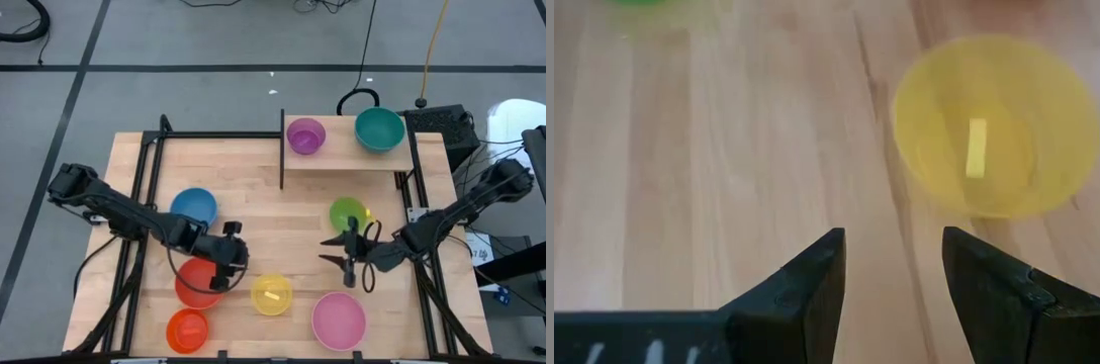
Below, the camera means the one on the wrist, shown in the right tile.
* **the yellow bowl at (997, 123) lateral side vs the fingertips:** Right.
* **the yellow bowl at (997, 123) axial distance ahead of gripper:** 14 centimeters.
